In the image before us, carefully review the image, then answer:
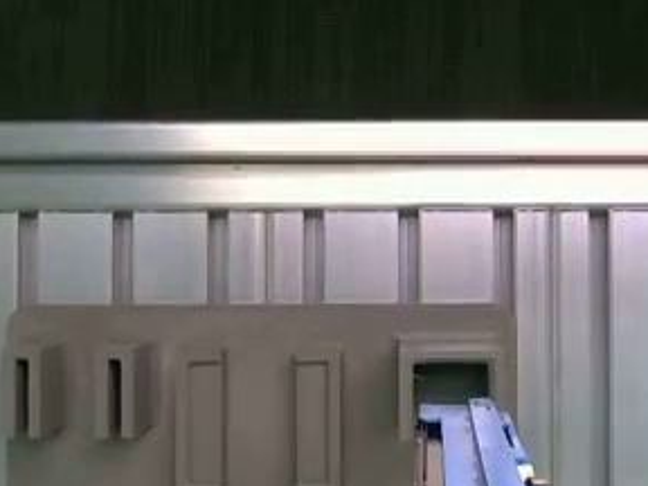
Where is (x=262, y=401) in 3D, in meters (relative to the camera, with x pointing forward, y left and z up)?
(0.367, 0.024, -0.064)

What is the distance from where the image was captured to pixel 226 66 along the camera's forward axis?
3.991 feet

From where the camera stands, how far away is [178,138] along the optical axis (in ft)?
1.243

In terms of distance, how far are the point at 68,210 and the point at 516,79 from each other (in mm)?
898

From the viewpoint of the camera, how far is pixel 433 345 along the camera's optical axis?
0.338 m

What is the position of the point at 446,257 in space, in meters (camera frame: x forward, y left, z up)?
(0.369, -0.051, -0.006)

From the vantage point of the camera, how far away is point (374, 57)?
1.196 meters

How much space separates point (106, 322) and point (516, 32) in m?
0.931

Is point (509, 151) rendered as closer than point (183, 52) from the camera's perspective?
Yes

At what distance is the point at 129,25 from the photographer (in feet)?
4.032

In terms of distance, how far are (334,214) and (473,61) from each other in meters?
0.865

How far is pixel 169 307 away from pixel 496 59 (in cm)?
90.3

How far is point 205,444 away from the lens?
0.364 metres

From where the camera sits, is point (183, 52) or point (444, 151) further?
point (183, 52)

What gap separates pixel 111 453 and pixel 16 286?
0.261 ft

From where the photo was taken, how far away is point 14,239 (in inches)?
15.21

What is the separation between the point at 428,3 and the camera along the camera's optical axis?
1188 millimetres

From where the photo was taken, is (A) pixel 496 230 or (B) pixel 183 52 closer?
(A) pixel 496 230

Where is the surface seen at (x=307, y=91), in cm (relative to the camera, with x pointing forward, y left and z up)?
(120.6, 2.1, 20.5)

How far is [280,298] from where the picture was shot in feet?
1.230

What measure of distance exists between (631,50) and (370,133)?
91.1cm
